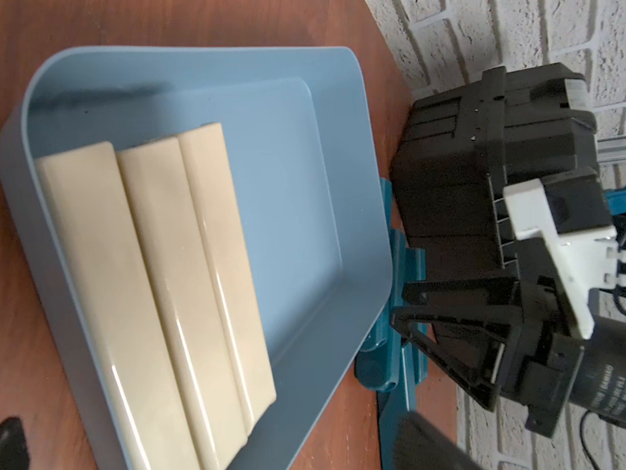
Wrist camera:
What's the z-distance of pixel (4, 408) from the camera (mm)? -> Depth: 110 mm.
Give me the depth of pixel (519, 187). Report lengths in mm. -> I'd estimate 319 mm.
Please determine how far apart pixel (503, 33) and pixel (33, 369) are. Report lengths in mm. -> Around 648 mm.
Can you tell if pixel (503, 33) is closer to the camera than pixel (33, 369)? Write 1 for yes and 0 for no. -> 0
